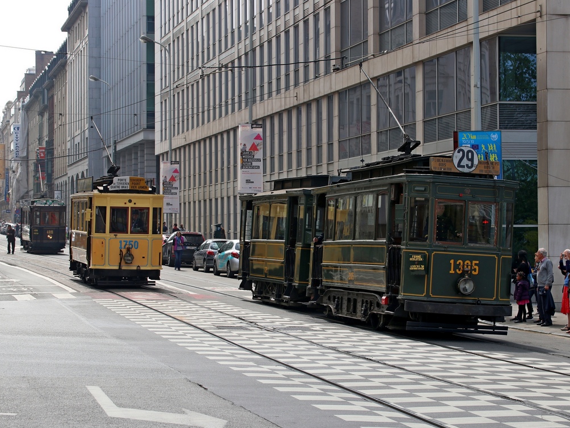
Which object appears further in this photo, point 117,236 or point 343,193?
point 117,236

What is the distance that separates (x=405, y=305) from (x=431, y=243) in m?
1.20

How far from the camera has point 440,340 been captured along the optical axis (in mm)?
16394

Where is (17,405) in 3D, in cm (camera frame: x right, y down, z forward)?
(-256, 183, 880)

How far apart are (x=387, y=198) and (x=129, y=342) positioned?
5.49 metres

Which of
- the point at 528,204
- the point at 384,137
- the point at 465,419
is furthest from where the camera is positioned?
the point at 384,137

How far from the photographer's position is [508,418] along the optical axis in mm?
8595

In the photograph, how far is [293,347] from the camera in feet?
47.2

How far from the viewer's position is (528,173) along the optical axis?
2679cm

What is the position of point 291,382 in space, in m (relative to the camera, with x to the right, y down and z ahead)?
(0.07, 1.97, 10.67)

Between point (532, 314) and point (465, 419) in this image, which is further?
point (532, 314)

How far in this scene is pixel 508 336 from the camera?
59.3 feet

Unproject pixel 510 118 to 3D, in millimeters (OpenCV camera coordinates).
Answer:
(6764, -2847, 27208)

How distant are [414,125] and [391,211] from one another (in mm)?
17205

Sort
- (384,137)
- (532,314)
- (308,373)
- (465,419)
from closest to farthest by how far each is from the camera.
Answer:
(465,419) < (308,373) < (532,314) < (384,137)

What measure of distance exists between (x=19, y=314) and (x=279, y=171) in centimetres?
2988

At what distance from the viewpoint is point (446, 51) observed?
3066 cm

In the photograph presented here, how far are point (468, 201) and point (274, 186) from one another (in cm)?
841

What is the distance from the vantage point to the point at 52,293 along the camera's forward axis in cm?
2539

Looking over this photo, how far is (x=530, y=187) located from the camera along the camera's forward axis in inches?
1050

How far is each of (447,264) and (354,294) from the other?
278cm

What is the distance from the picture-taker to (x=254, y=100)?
5193 centimetres

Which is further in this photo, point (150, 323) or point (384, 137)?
point (384, 137)
